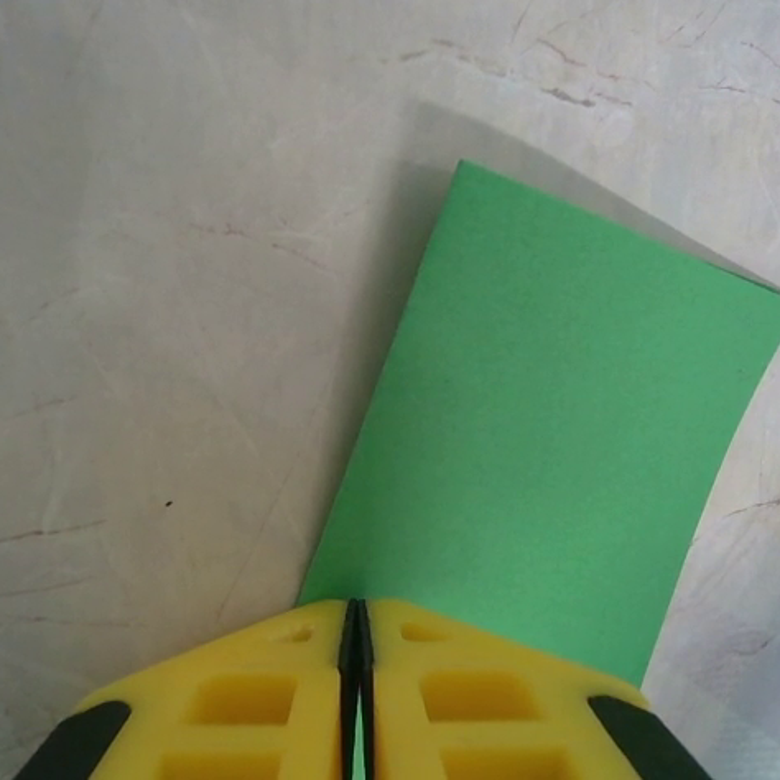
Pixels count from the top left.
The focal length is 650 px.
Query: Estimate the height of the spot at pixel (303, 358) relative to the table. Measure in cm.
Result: It's 0.0 centimetres up.
